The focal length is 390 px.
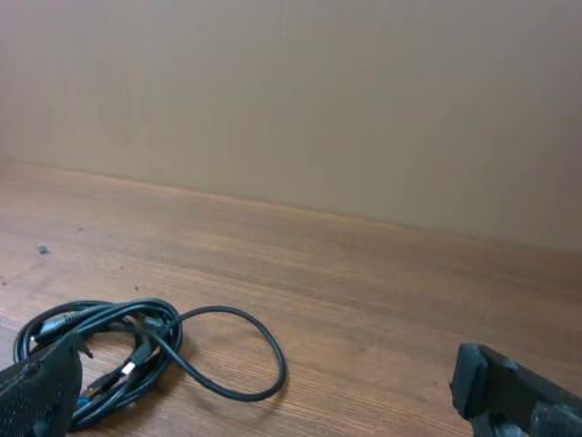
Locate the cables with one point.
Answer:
[132,346]

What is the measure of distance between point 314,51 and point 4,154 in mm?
682

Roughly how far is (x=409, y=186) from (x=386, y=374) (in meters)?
0.328

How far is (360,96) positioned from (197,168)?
301 mm

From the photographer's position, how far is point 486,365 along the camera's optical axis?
87mm

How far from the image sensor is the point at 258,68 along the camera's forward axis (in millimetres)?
588

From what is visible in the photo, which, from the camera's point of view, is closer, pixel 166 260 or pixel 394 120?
pixel 166 260

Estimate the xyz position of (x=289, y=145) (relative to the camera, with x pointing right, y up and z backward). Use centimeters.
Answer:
(-0.4, 11.6, -62.3)

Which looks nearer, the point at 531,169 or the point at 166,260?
the point at 166,260

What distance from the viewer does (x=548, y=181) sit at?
545 mm

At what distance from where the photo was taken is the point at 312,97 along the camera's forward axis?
0.585 metres

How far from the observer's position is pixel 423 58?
52.8 centimetres

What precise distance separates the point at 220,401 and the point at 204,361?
0.044 metres

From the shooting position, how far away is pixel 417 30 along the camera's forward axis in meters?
0.517

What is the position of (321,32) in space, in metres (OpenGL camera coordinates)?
(0.042, 0.259, -0.547)

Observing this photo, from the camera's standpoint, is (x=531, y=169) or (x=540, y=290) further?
(x=531, y=169)

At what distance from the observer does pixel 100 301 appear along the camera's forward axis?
15.40 inches

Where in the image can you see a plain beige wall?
(290, 98)

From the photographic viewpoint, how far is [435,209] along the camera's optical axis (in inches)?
23.68
